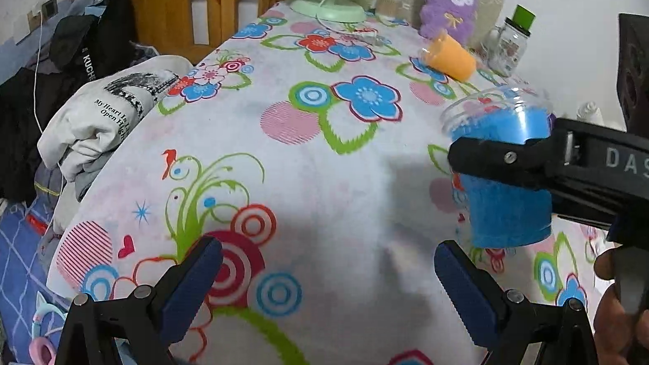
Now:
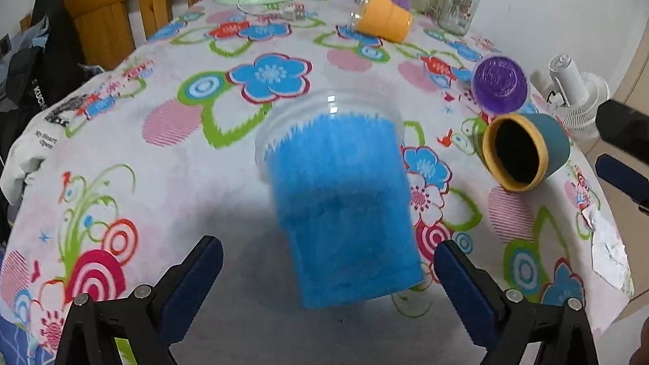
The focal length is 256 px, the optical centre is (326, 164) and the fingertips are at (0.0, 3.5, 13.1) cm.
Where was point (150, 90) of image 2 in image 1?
[256, 87]
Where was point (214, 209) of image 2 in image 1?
[348, 207]
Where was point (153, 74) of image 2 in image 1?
[254, 72]
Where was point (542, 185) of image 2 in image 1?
[563, 216]
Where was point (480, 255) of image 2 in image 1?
[519, 258]
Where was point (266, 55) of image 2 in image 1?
[360, 77]
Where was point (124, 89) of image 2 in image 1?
[225, 80]
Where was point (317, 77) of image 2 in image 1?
[406, 105]
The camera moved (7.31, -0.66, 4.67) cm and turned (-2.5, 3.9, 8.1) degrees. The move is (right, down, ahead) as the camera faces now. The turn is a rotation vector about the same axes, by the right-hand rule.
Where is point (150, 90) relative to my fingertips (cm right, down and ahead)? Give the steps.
Match in image 1: (256, 87)
Lens distortion: too large to triangulate
Estimated depth ≈ 20.4 cm
Right of the camera ≈ -17.6 cm
Down from the camera ≈ -7.4 cm
From the fingertips = (right, down, depth) - fingertips = (-17.6, -7.4, 20.4) - (0.0, 3.5, 13.1) = (-17.6, -10.9, 7.3) cm
Between the fingers? no
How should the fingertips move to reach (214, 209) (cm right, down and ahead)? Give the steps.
Match in image 1: (348, 207)
Lens distortion: too large to triangulate
Estimated depth ≈ 14.0 cm
Right of the camera ≈ -6.6 cm
Down from the camera ≈ 2.6 cm
From the fingertips = (right, down, depth) - fingertips = (-6.6, 2.6, 14.0) - (0.0, 3.5, 13.1) = (-6.6, -0.9, 0.9) cm
Between the fingers? no
